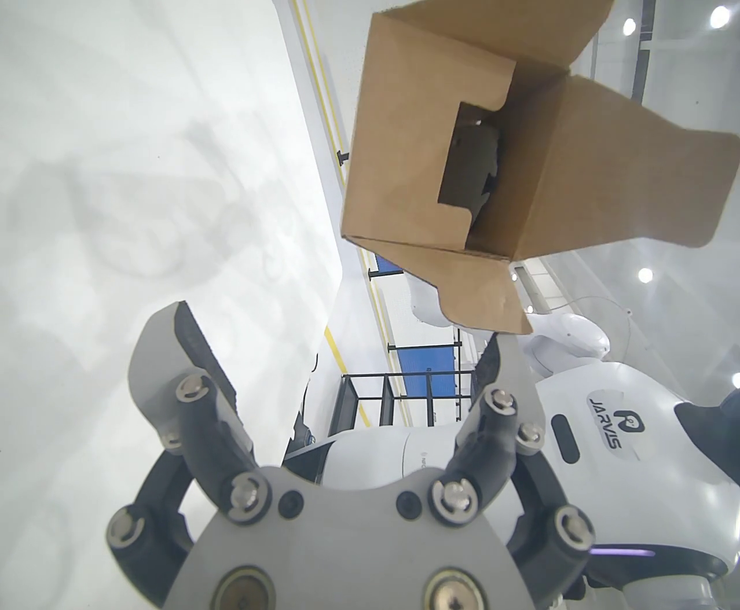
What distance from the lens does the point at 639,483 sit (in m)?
0.301

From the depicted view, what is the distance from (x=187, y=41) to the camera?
266 mm

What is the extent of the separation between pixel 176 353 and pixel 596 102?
167mm

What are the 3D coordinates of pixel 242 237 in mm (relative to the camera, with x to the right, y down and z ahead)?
(-165, -88, 349)

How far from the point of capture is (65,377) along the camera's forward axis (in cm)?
15.2

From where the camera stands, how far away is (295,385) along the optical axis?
46.8 cm

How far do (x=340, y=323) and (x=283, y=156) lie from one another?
207.3 cm

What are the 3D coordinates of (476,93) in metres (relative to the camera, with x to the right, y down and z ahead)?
(0.039, -0.077, 0.100)

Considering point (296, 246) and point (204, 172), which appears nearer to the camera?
point (204, 172)

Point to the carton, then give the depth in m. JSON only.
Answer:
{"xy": [405, 145], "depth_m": 0.105}

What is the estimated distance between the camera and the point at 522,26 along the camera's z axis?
8.6 cm

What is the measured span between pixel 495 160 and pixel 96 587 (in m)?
0.358

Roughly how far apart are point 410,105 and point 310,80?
9.760 ft

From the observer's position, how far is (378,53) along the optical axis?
9.2 cm

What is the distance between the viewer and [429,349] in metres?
3.961

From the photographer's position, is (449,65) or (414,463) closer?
(449,65)

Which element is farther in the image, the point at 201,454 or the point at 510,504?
the point at 510,504

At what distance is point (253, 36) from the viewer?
394 mm
